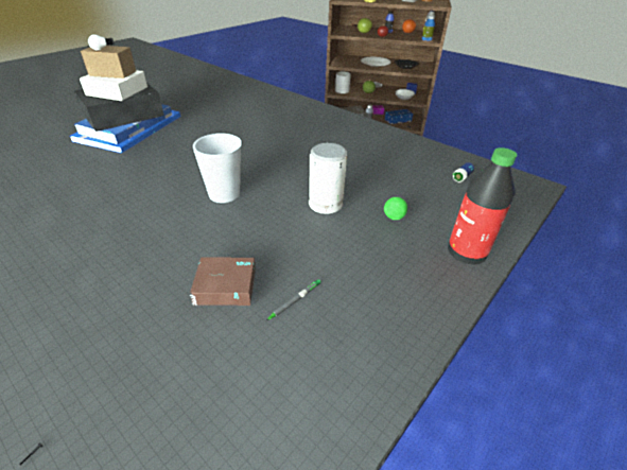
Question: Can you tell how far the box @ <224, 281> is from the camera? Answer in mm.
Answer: ~559 millimetres

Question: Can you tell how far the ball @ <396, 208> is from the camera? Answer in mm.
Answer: ~699 millimetres

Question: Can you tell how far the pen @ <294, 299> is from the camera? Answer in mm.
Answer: ~563 millimetres

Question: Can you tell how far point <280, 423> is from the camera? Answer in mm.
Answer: ~434 millimetres

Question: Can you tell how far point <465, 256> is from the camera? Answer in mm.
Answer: ~634 millimetres

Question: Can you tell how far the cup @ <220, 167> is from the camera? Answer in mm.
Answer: ~693 millimetres

